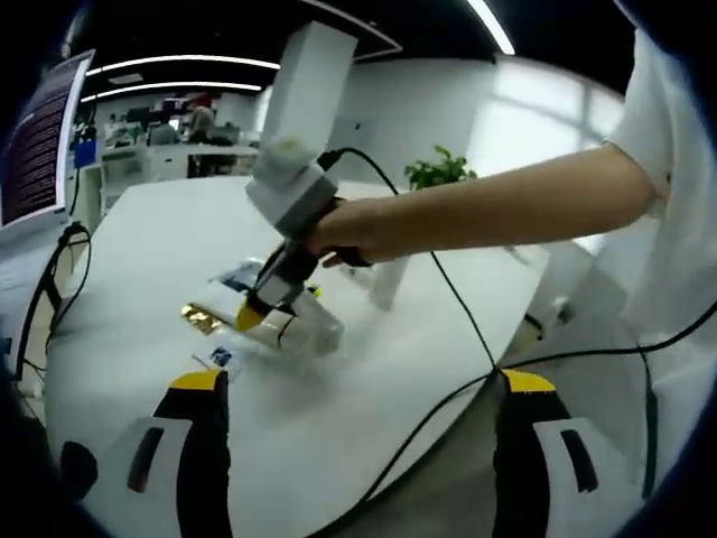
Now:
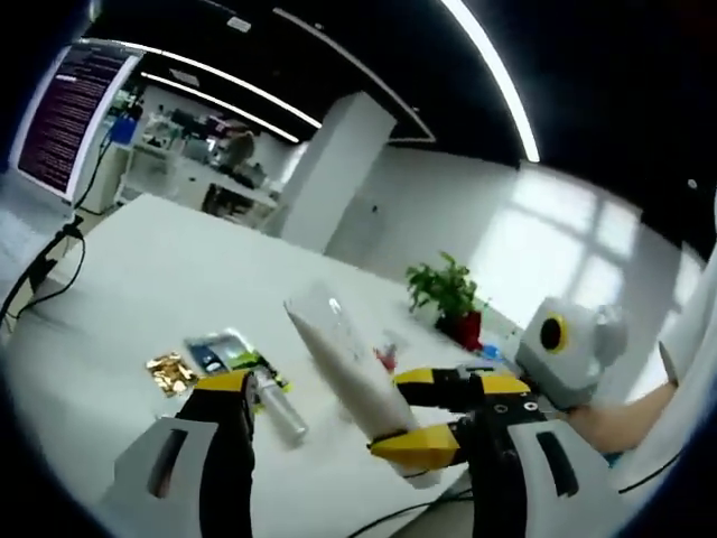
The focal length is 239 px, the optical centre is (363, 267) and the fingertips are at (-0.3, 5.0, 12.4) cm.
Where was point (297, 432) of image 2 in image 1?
[332, 331]
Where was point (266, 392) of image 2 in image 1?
[297, 300]
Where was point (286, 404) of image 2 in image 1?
[318, 308]
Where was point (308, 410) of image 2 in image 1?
[343, 309]
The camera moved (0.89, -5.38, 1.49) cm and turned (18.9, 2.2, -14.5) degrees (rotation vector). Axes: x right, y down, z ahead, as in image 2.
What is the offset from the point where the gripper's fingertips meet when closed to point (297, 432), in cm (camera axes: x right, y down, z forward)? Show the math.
In image 1: (332, 331)
Lens distortion: too large to triangulate
Depth ≈ 24.2 cm
Right of the camera ≈ -8.4 cm
Down from the camera ≈ 20.8 cm
Offset = (right, down, depth) - fingertips = (-8.4, 20.8, 24.2) - (-0.3, 5.0, 12.4) = (-8.1, 15.8, 11.8) cm
Between the fingers? no
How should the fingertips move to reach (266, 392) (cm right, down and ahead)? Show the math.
In image 1: (297, 300)
Lens distortion: too large to triangulate
Depth ≈ 27.2 cm
Right of the camera ≈ -13.2 cm
Down from the camera ≈ 16.9 cm
Offset = (right, down, depth) - fingertips = (-13.2, 16.9, 27.2) - (-0.3, 5.0, 12.4) = (-12.9, 11.9, 14.8) cm
Between the fingers? no
